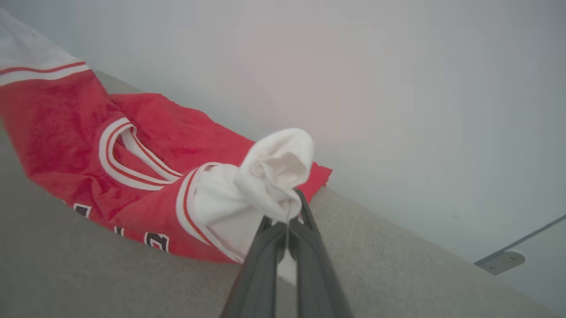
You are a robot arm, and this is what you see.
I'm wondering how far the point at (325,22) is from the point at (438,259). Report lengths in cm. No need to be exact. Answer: 36 cm
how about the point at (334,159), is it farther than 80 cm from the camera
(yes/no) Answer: no
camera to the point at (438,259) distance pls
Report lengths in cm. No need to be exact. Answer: 29 cm
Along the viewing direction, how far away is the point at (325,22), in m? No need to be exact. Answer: 0.31 m
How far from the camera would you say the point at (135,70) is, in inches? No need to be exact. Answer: 20 in
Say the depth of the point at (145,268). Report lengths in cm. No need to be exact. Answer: 20 cm
